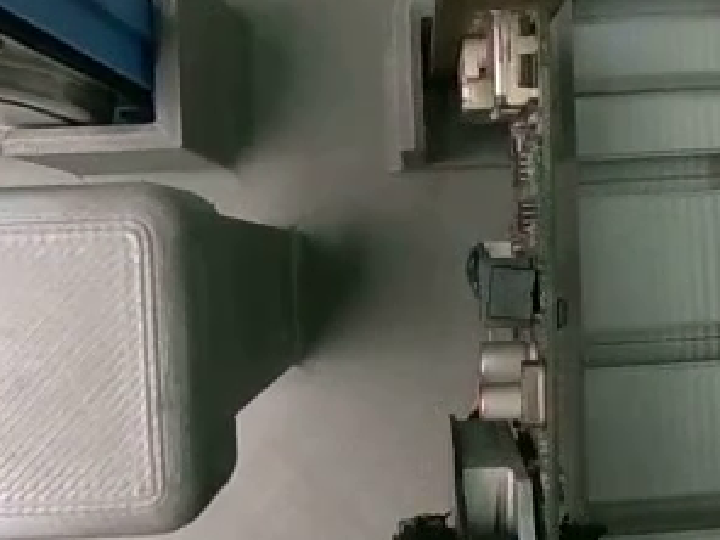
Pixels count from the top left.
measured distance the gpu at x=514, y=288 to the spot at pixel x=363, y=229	7.9 centimetres
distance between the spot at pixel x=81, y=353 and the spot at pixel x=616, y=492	16.9 centimetres
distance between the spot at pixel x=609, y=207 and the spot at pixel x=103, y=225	16.0 centimetres
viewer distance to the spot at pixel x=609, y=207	21.8 centimetres
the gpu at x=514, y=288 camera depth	14.3 centimetres
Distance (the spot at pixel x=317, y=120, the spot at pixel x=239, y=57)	2.2 centimetres
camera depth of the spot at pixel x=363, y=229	21.8 centimetres
